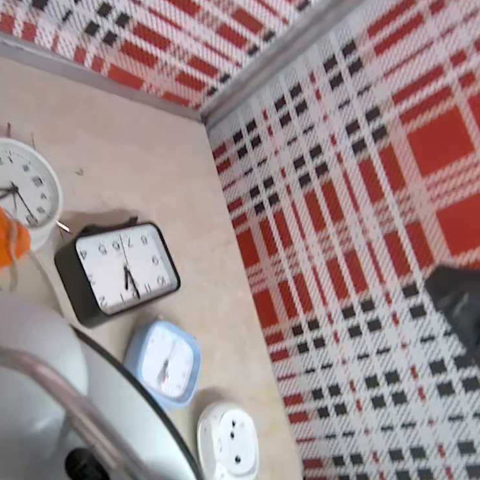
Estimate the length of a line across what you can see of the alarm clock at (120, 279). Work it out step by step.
Real size ≈ 10.1 cm
Endpoints: (98, 227), (132, 308)
Size in pixels = √((132 - 98)² + (308 - 227)²) = 88 px
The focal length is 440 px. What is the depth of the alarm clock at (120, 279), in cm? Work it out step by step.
Distance from the camera = focal length × real size / size in pixels = 440 × 10.1 / 88 = 50.5 cm
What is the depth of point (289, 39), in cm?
73.9
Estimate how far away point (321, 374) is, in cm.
75.7
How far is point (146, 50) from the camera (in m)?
0.701
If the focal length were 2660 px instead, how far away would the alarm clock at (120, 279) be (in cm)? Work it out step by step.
Distance from the camera = focal length × real size / size in pixels = 2660 × 10.1 / 88 = 305.3 cm
